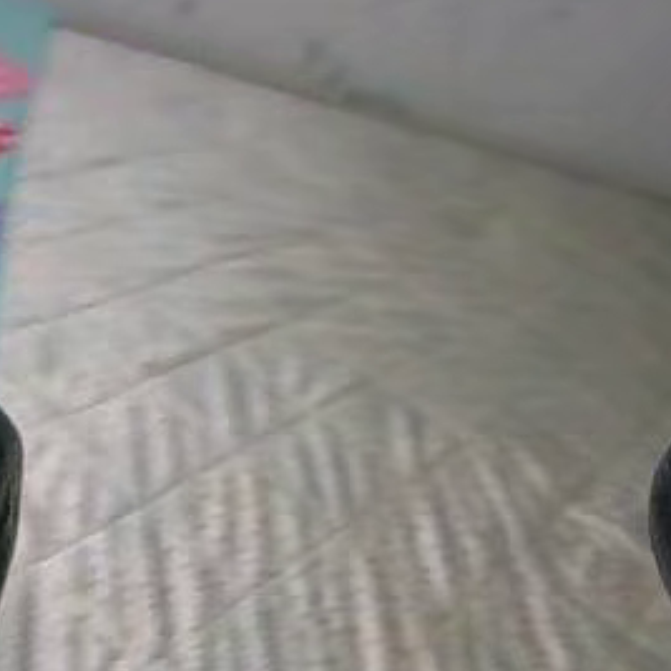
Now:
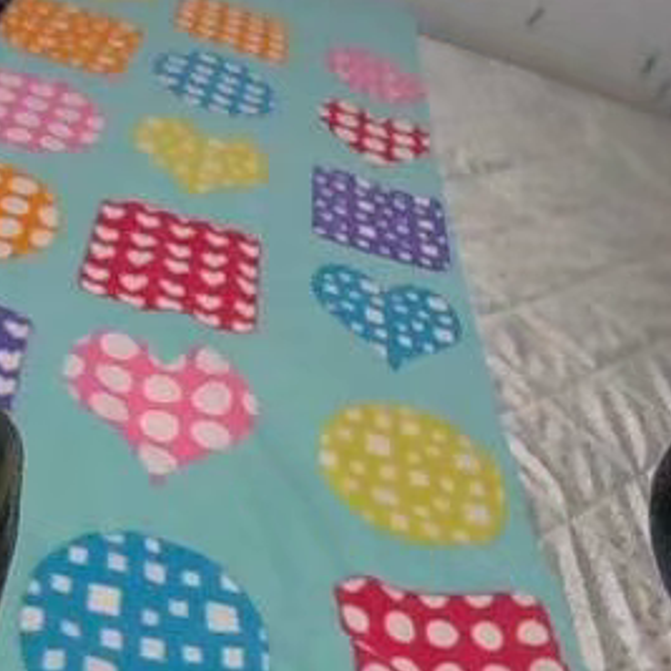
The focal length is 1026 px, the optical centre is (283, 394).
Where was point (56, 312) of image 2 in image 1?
out of view
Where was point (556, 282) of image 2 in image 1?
[124, 287]
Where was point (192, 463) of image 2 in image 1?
out of view
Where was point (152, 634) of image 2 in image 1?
out of view
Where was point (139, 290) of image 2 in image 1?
out of view
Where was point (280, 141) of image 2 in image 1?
out of view
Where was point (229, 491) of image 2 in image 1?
out of view
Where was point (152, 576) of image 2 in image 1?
out of view
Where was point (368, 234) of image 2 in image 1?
out of view
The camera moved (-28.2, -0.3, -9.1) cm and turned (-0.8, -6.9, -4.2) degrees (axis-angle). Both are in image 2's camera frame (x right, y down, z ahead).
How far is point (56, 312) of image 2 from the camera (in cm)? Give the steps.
In image 1: out of view, so can't triangulate
Depth by eye ~ 69.7 cm
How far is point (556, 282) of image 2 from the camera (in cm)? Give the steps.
In image 1: (124, 287)
Lens distortion: small
Corrected for the turn = (124, 287) rotated by (0.8, 6.9, 4.2) degrees = (257, 267)
Parallax in x = 257 - 556 = -299 px
Pixels from centre = 257 - 283 = -26 px
Depth = (focal length * move right - pixels from centre * move ahead) / parallax = (1026 * (-28.2) - (-26) * (-9.1)) / (-299) = (-28933.2 - 236.6) / (-299) = -29169.8 / (-299) = 97.6 cm
